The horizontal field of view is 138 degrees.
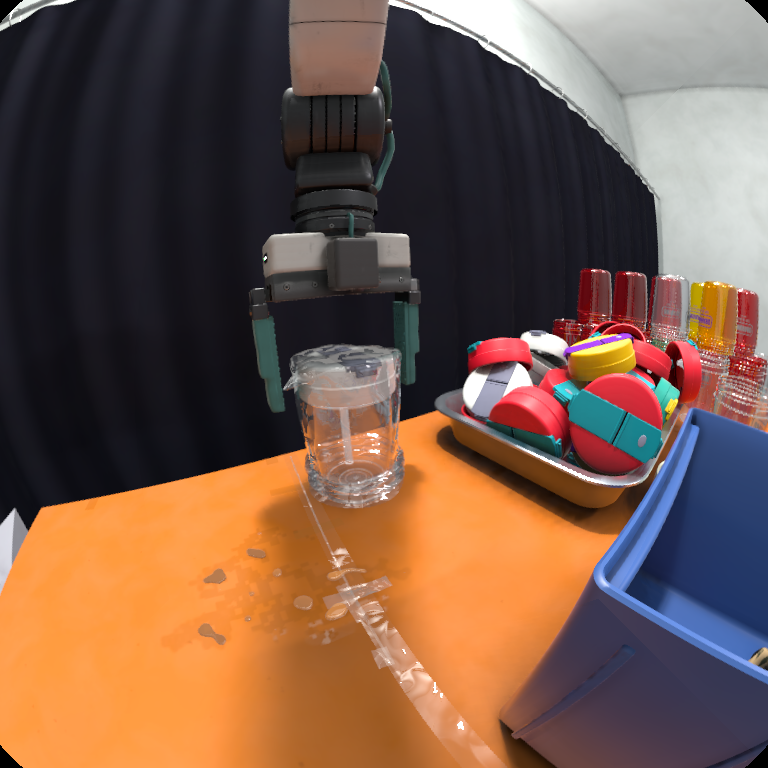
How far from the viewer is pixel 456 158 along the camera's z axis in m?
0.55

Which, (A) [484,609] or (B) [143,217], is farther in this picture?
(B) [143,217]

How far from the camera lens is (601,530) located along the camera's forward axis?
0.642ft

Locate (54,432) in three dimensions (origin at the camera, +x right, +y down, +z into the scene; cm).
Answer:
(-52.0, 7.7, 30.3)

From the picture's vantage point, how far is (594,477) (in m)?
0.20

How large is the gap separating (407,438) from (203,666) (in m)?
0.32

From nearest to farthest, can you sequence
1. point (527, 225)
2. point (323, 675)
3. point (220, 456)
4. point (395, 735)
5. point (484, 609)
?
point (395, 735)
point (323, 675)
point (484, 609)
point (220, 456)
point (527, 225)

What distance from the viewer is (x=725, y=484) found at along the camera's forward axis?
0.10 m

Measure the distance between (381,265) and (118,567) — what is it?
1.077ft

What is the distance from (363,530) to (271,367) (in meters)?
0.14

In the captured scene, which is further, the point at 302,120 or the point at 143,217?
the point at 143,217

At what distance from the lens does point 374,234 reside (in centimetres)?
22.4

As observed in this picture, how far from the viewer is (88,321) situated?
300mm

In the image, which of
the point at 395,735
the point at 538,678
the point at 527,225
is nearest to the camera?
the point at 538,678

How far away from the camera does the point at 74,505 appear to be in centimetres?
21.7

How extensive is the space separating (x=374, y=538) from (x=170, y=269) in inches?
17.15

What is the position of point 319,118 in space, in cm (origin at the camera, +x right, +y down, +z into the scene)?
(-4.6, -19.1, 17.0)

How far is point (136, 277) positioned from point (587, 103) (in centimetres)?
217.6

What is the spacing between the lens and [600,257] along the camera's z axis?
0.94m

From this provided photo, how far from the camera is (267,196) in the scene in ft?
1.30

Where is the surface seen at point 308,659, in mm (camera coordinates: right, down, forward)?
(-42, 152, 125)

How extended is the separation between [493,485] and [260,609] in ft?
0.73

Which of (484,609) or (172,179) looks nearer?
(484,609)
